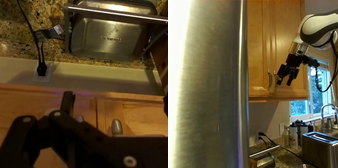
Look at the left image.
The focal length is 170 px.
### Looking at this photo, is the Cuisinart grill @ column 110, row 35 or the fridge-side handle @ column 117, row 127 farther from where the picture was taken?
The Cuisinart grill is the farther one.

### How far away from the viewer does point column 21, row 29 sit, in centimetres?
76.2 centimetres, roughly.

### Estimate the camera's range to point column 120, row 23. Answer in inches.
Roughly 21.8 inches.

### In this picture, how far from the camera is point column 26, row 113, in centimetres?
It's about 24.6 centimetres away.

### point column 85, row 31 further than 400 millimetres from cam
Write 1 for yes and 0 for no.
1

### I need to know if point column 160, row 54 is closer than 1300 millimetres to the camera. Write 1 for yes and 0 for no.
1

